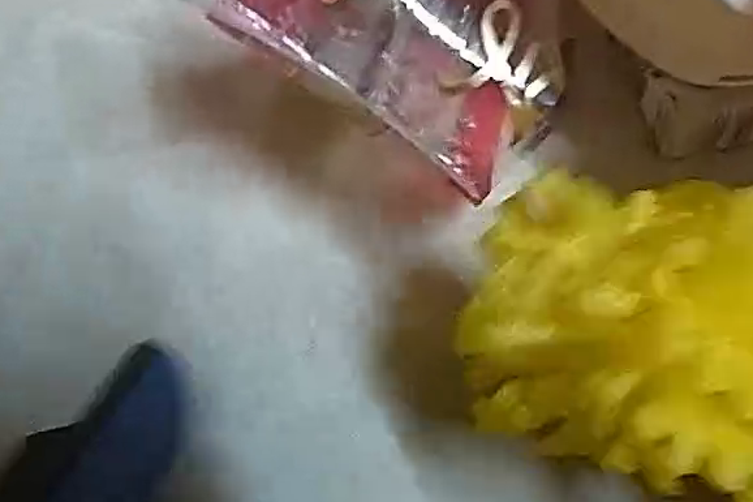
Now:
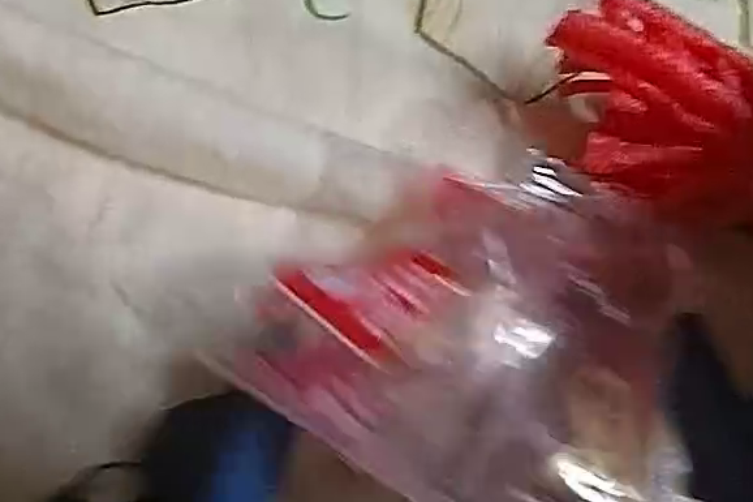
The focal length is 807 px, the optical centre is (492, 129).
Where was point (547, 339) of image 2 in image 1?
moved
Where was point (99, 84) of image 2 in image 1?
out of view
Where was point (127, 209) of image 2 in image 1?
out of view
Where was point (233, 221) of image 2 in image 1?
out of view
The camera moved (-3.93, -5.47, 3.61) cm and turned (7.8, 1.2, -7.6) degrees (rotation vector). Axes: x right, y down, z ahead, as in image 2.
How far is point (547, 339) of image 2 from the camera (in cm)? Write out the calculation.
Same point in image 1: it moved, so can't triangulate
Depth by eye ≈ 12.7 cm
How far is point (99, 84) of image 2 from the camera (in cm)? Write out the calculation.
Same point in image 1: out of view, so can't triangulate
Depth by eye ≈ 13.8 cm
